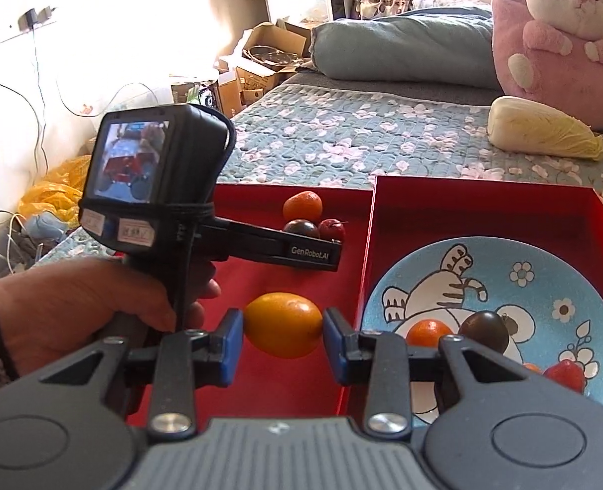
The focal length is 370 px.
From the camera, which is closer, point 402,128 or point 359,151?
point 359,151

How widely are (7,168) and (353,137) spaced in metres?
1.16

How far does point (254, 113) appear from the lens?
2.237 ft

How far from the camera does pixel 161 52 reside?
4.923 feet

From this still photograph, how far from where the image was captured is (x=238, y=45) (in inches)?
70.83

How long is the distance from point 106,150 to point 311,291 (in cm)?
20.1

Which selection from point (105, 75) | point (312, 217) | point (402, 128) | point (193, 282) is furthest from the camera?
point (105, 75)

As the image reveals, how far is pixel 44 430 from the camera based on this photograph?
4.7 cm

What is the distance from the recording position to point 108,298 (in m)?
0.18

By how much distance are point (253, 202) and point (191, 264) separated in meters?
0.22

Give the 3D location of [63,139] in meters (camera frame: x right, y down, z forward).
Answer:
(-0.900, -0.393, 1.150)

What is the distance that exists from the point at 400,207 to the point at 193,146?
0.23m

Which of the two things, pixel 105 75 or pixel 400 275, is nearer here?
pixel 400 275

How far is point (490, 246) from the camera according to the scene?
0.967 feet

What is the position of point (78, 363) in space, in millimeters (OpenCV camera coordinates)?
(-51, 28, 72)

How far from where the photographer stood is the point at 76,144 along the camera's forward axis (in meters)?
1.22

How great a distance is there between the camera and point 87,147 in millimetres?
1255

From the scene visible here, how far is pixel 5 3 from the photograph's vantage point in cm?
74.3

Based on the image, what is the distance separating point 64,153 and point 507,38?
1.45 metres

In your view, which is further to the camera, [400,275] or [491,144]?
[491,144]

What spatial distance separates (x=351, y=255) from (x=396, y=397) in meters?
0.28

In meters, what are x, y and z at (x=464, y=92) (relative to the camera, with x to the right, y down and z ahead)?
(0.351, -0.318, 0.684)

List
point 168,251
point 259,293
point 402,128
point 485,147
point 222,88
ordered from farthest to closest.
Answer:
point 222,88 > point 402,128 > point 485,147 > point 259,293 > point 168,251
